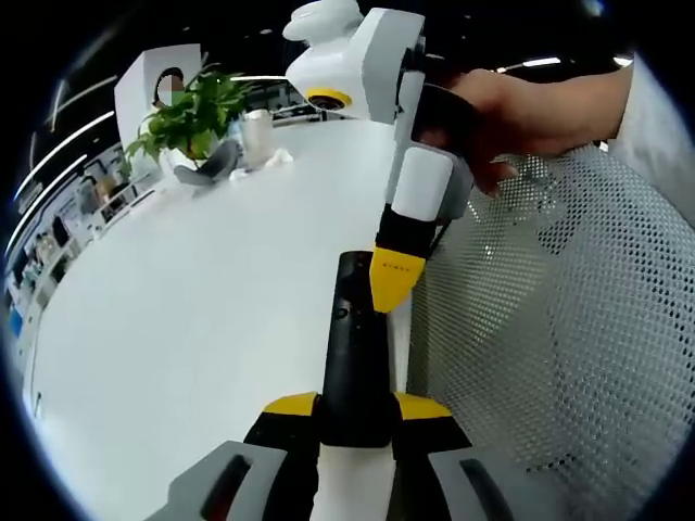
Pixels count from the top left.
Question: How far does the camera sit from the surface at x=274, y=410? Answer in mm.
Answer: Approximately 80 mm.

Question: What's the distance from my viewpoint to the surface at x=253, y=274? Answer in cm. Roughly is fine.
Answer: Approximately 20 cm.

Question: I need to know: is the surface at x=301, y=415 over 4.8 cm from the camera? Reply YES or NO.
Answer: YES.

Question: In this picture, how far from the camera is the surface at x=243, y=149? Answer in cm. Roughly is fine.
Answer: Approximately 44 cm.

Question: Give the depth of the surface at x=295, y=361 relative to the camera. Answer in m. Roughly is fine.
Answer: Approximately 0.14 m.

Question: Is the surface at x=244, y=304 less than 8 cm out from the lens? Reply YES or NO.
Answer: NO.

